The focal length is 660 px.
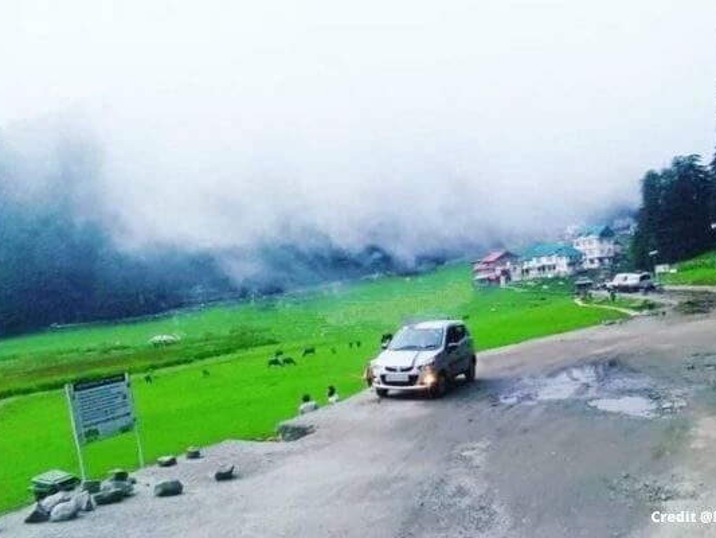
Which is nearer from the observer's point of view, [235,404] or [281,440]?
[281,440]

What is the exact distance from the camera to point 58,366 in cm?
5895

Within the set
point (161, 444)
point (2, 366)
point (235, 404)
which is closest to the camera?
point (161, 444)

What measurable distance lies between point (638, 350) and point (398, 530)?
17.2m

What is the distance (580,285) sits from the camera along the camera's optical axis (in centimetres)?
7406

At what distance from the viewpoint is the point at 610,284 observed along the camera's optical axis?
6332 cm

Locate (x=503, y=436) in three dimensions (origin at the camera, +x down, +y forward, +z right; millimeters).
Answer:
(3148, 12357, 2731)

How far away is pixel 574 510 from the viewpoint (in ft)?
26.2

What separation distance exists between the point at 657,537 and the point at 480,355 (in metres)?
20.2

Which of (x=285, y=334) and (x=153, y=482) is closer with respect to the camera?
(x=153, y=482)

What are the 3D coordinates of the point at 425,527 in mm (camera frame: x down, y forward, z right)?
(3114, 7922, 810)

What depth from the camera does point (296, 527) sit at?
832cm

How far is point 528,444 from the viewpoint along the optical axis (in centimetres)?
1156

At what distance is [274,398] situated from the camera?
936 inches

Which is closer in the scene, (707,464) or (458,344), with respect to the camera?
(707,464)

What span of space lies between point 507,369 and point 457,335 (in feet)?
11.7

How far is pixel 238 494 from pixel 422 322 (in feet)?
34.3

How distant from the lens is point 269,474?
1125cm

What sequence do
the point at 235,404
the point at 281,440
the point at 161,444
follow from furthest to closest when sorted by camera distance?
1. the point at 235,404
2. the point at 161,444
3. the point at 281,440

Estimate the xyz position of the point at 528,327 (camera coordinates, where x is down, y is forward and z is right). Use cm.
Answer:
(349, 3910, 1017)

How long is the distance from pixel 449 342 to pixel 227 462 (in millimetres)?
7900

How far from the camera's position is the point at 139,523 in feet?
29.8

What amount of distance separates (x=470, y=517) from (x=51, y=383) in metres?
43.9
